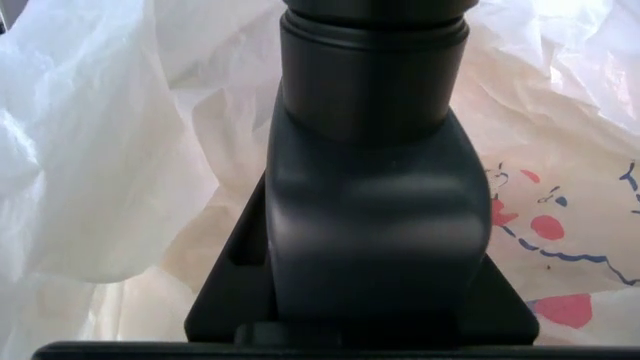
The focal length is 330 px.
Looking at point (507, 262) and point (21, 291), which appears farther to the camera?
point (507, 262)

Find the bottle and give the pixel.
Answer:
(370, 200)

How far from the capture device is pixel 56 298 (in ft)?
0.468

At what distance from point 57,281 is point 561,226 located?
0.876 feet

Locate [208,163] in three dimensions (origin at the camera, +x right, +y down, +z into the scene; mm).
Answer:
(-60, -9, 177)

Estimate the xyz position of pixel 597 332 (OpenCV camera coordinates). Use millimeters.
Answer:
(127, 69, 149)

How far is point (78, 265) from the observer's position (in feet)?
0.491

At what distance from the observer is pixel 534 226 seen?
199 millimetres

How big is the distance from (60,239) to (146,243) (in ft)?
0.114

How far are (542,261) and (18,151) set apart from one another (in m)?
0.251

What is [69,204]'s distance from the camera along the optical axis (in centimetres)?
14.1

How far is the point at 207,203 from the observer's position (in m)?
0.182

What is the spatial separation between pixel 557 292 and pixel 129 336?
206mm

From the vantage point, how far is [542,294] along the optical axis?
0.547 feet

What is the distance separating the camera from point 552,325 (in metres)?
0.153

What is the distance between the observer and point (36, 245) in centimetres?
13.7
